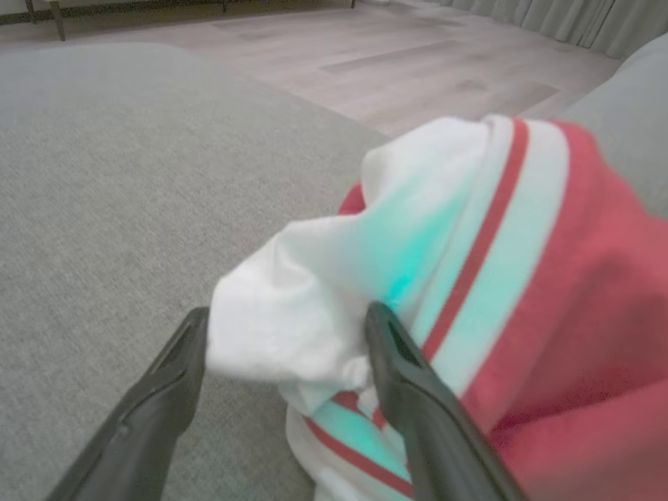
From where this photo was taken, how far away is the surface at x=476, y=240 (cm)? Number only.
9.1
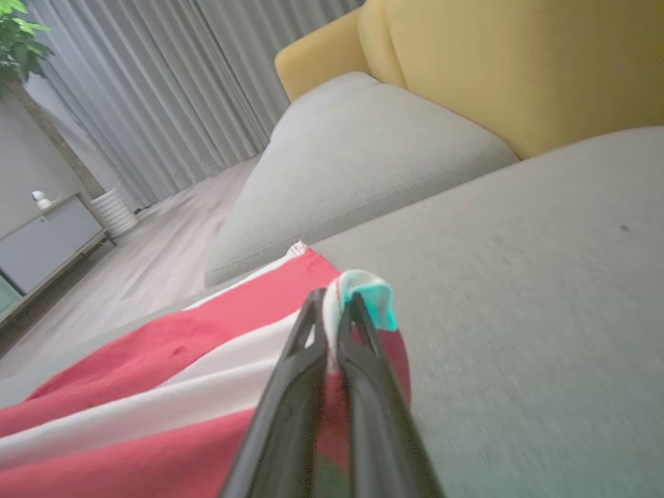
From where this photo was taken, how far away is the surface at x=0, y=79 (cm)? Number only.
263.6
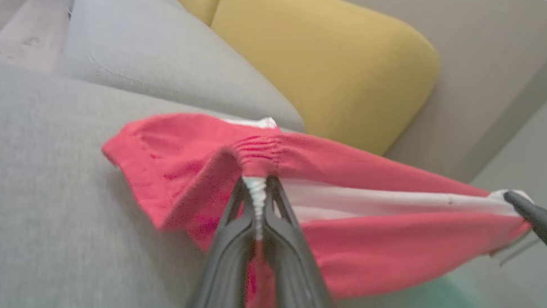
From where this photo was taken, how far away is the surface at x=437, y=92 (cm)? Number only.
85.7
